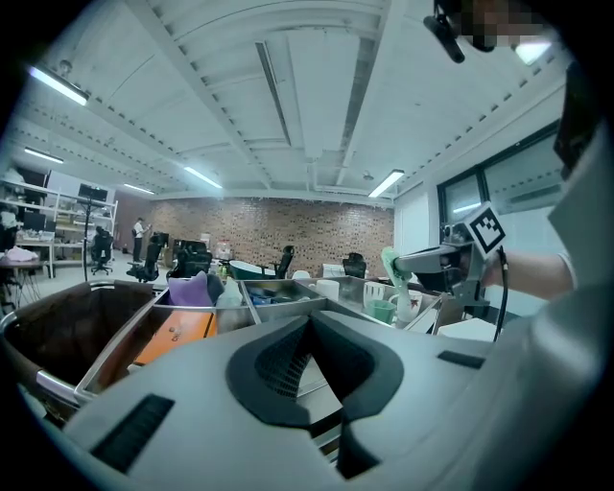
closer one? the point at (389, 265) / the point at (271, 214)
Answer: The point at (389, 265)
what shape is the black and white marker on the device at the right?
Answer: square
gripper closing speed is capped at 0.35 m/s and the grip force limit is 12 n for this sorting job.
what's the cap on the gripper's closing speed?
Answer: the closing speed is capped at 0.35 m/s.
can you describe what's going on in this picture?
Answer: it's a wide fisheye view of a workshop or office with a white ceiling and a brick wall at the back. up front there's a gripper with dark jaws, and past it are open compartments holding various items. on the right, someone's arm is by another gripper device that's holding something pale green.
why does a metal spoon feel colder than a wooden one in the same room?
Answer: metal conducts heat away from your hand faster than wood does, so it feels colder.
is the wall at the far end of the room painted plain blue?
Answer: no, the far wall is brown patterned brick.
